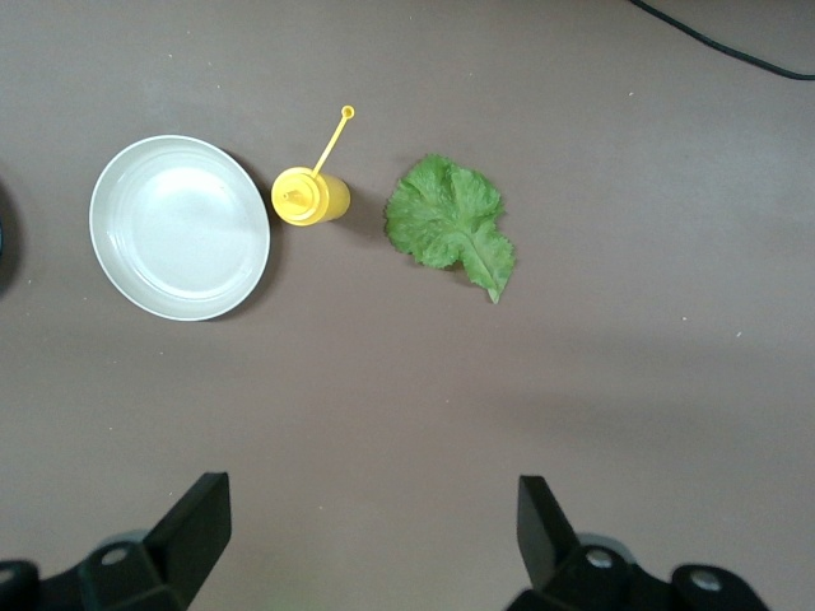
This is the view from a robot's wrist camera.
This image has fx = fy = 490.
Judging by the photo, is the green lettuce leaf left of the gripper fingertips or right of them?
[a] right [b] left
[a]
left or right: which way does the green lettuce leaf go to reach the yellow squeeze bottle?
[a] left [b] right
[a]
